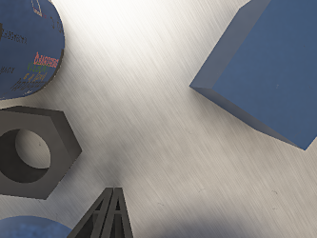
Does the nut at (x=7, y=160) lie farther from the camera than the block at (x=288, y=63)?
Yes.
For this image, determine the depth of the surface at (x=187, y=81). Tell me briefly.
It's about 13.1cm away.
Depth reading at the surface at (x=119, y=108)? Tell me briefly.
Looks like 13.0cm.
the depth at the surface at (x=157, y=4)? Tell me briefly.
Roughly 12.5cm from the viewpoint.
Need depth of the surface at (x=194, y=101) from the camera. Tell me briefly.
The camera is 13.3cm from the surface at (x=194, y=101).
